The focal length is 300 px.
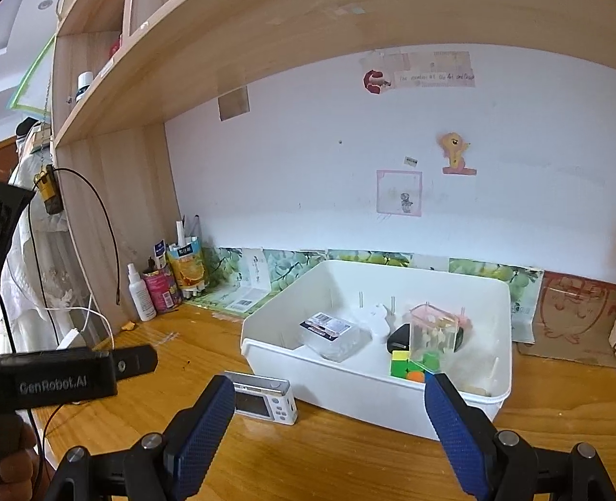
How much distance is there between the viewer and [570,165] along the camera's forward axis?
285 millimetres

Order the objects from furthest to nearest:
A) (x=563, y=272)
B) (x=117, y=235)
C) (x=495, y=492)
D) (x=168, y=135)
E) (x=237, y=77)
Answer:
(x=168, y=135) → (x=117, y=235) → (x=237, y=77) → (x=563, y=272) → (x=495, y=492)

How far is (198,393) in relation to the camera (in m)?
0.364

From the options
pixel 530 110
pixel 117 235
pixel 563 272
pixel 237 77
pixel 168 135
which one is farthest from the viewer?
pixel 168 135

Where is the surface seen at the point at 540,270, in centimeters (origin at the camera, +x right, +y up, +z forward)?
(34.3, -1.5, 34.4)

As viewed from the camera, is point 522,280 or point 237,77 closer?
point 522,280

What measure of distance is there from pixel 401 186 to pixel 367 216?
7.7 cm

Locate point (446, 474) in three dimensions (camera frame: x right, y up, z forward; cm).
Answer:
(12.9, -20.6, 19.8)

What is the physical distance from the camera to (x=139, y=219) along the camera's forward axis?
62.9 cm

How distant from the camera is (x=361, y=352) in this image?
403 millimetres

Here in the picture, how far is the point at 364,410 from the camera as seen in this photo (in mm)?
272

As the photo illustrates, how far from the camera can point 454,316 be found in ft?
1.383

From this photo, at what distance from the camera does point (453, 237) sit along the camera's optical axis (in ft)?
1.370

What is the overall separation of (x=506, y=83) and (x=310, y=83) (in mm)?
308

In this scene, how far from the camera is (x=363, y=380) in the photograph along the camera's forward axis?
0.828ft

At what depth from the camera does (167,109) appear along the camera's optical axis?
1.770 ft

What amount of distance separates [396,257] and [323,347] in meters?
0.194

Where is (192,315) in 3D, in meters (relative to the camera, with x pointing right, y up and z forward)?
(-0.250, -0.132, 0.597)

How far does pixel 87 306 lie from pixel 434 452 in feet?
2.402

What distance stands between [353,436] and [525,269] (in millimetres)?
340

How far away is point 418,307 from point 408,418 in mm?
236

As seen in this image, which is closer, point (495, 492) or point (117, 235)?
point (495, 492)
